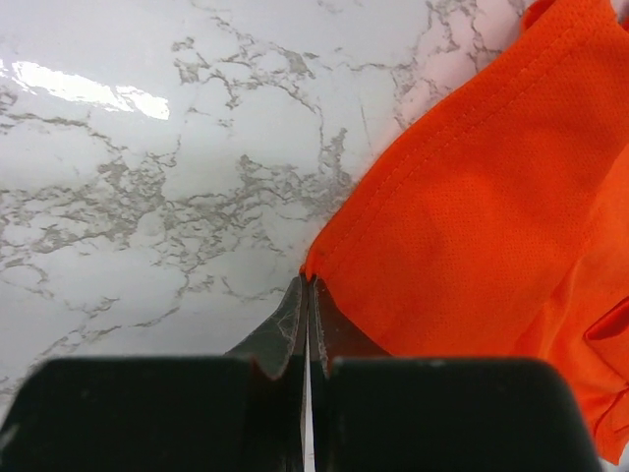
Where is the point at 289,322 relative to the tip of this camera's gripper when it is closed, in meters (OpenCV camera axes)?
(-0.004, 0.002, -0.047)

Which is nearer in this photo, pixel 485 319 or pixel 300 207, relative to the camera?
pixel 300 207

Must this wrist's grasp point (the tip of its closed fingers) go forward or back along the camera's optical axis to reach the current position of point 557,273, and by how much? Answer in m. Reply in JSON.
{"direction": "forward", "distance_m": 0.020}

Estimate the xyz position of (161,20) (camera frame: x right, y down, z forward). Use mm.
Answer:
(-42, -60, 105)

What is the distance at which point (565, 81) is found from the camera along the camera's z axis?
13.2 centimetres

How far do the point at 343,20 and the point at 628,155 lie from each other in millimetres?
135

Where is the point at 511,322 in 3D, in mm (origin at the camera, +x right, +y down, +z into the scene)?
(93, 40, 179)

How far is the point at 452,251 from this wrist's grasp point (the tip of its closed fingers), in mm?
60

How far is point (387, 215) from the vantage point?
0.15 metres

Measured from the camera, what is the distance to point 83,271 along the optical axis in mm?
128

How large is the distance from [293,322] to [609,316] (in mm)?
194

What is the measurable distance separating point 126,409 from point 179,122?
102 mm

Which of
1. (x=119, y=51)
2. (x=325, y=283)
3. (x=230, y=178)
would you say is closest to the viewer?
(x=119, y=51)

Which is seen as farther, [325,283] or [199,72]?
[325,283]

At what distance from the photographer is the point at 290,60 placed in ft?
0.39

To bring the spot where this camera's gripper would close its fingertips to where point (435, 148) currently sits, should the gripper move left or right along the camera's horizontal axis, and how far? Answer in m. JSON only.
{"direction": "right", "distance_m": 0.047}

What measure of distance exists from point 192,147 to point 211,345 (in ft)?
0.26

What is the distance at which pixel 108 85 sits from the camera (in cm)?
10.8

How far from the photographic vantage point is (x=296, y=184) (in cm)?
13.5

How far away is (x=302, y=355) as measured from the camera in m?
0.08

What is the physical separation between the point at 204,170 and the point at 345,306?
3.12 inches

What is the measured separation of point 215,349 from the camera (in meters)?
0.15

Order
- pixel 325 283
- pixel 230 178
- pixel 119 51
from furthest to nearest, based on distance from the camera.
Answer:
pixel 325 283 > pixel 230 178 > pixel 119 51

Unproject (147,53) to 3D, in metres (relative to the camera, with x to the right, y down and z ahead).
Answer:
(-0.047, -0.052, 0.107)

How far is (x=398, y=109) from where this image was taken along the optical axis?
0.13 metres

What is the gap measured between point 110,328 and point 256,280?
0.06 meters
